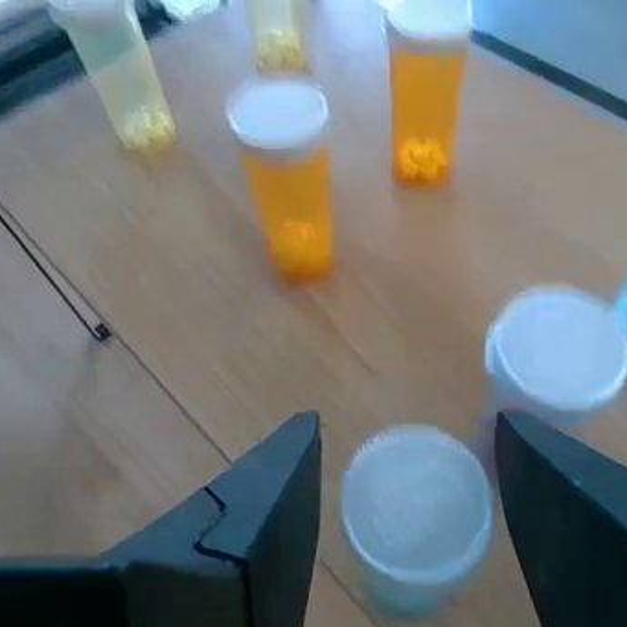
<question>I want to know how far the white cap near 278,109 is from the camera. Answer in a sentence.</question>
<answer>I'd estimate 6.1 inches.</answer>
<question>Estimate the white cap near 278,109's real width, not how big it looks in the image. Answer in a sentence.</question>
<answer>That'd be about 1.0 inches.</answer>
